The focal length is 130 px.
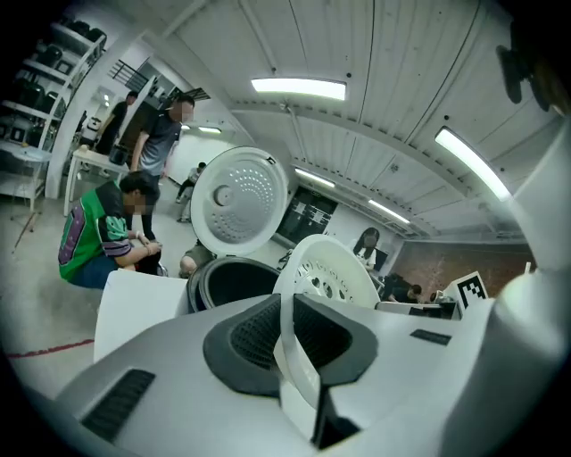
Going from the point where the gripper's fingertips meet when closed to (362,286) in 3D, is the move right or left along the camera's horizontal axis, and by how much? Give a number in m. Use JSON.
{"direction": "right", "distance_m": 0.113}

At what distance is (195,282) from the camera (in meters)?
0.198

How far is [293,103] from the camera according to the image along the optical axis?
177.9cm

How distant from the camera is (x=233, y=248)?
324 millimetres

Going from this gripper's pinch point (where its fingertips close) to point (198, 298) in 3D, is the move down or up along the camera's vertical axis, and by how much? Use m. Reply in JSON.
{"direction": "down", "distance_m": 0.057}

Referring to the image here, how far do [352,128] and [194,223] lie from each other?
2317 millimetres

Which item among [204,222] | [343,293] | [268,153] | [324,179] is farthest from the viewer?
[324,179]

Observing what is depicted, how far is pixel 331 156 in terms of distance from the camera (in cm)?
288.3

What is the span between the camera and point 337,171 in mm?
3397

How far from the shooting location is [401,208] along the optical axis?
10.018ft

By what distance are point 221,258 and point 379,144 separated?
2.316 metres

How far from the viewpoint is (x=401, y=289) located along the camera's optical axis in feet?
6.041

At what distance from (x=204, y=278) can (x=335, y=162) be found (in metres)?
3.595

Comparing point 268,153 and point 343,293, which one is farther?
point 268,153

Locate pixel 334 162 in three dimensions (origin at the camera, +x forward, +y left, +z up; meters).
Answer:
(3.082, -1.192, 1.647)

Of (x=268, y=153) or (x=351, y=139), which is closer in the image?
(x=268, y=153)

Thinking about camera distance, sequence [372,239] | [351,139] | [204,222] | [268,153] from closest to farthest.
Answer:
[204,222] → [268,153] → [372,239] → [351,139]

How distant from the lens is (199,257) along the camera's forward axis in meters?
1.154

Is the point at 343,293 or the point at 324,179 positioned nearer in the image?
the point at 343,293

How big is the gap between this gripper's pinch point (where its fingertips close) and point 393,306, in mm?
174

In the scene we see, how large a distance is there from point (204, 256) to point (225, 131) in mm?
4384

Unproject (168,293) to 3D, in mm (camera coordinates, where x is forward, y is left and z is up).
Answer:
(317, 369, -202)

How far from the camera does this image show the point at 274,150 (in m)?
3.293

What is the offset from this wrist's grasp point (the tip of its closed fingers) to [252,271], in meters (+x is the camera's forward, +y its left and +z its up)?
(0.226, 0.098, -0.059)

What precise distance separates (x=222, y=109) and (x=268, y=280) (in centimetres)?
369.3

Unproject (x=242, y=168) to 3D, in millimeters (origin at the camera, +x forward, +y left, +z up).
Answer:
(266, 94, 129)

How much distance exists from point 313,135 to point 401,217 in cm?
292.5
